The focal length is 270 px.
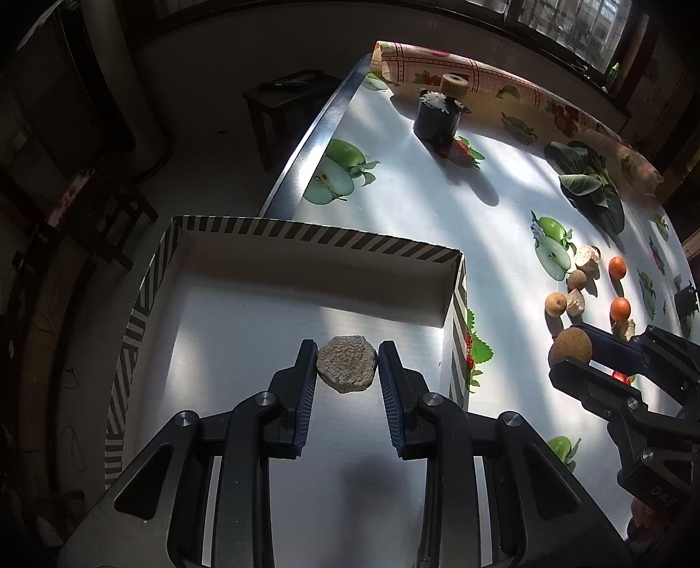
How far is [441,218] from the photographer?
0.817 ft

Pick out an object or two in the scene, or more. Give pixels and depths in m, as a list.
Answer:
- bench [438, 219]: 0.248 m
- rough grey-beige chunk [348, 364]: 0.110 m
- striped box [306, 234]: 0.196 m

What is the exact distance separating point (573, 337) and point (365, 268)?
15.6 cm

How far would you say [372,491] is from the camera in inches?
5.69

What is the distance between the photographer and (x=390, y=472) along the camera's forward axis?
0.152 m

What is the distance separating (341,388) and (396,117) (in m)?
0.356

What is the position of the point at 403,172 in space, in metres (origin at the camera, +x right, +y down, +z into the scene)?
(0.062, -0.123, 0.272)

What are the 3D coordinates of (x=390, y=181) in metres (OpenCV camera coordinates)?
(0.045, -0.109, 0.264)

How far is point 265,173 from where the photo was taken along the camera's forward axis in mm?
1283

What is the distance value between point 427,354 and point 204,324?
0.554ft

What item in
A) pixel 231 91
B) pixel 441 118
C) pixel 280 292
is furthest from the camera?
pixel 231 91

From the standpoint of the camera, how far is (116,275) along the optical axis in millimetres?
999

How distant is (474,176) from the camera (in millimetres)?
280

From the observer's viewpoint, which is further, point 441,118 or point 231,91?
point 231,91

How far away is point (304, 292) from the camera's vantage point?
199mm

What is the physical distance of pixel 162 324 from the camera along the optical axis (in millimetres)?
178

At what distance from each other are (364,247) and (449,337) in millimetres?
91

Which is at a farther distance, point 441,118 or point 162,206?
point 162,206
